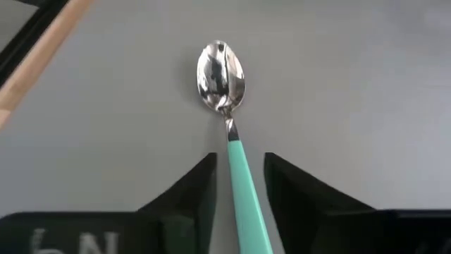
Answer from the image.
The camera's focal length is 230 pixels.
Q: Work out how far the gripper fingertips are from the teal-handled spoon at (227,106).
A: roughly 2.9 inches
